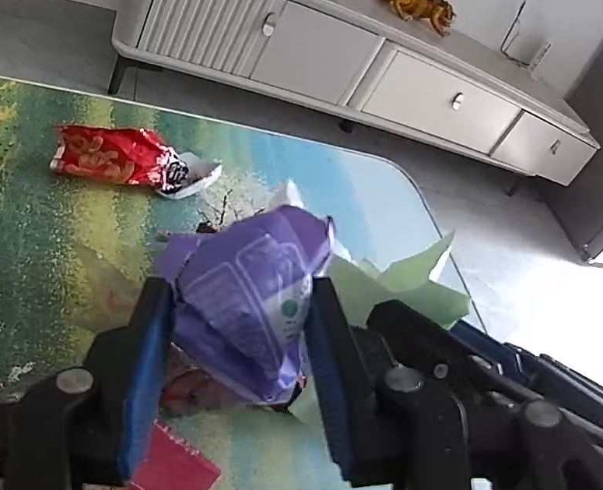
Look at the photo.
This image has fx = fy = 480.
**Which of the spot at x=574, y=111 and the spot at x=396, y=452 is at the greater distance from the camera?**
spot at x=574, y=111

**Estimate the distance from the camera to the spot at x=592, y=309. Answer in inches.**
61

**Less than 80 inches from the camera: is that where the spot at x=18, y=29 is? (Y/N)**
Y

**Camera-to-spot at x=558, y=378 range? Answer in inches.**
7

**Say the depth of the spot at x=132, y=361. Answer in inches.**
3

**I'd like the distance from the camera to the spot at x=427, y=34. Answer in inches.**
48

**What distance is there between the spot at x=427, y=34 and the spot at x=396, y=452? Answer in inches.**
53

